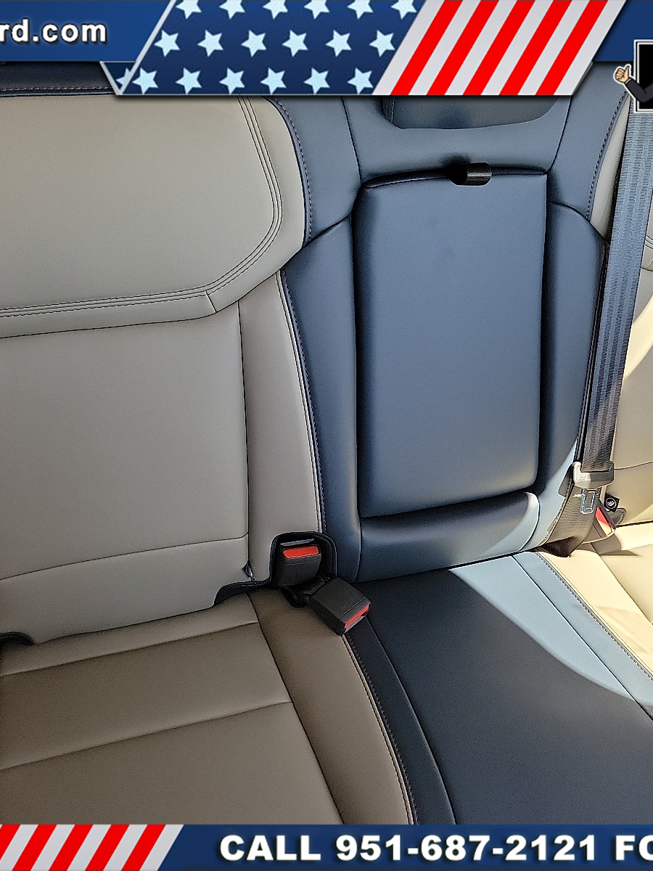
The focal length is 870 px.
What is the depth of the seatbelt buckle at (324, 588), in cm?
96.8
